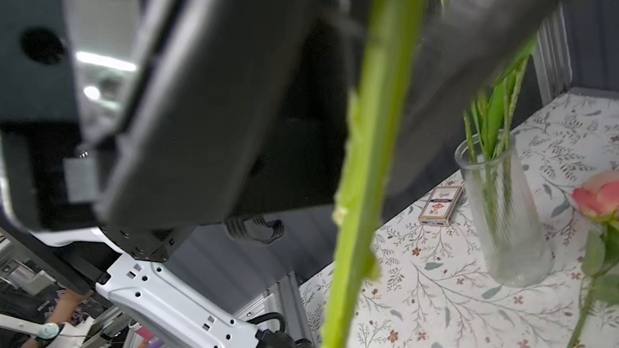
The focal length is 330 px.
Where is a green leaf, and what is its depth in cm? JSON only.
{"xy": [593, 261], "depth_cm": 41.1}
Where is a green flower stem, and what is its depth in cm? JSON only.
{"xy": [587, 305], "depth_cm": 39.3}
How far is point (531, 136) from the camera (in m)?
0.67
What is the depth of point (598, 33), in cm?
62.3
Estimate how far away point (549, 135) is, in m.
0.65
